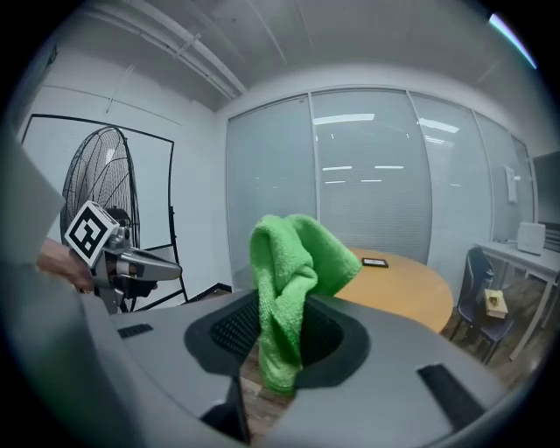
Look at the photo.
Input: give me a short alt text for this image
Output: gripper holding a cloth in an office
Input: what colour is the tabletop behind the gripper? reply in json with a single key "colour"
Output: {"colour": "orange"}
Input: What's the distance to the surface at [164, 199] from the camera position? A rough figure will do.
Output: 1.01 m.
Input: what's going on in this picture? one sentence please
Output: a gripper is holding up a fuzzy cloth in an office-like room with a rounded table, a big fan and frosted glass panels.
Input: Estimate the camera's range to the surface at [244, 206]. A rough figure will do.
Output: 1.44 m.
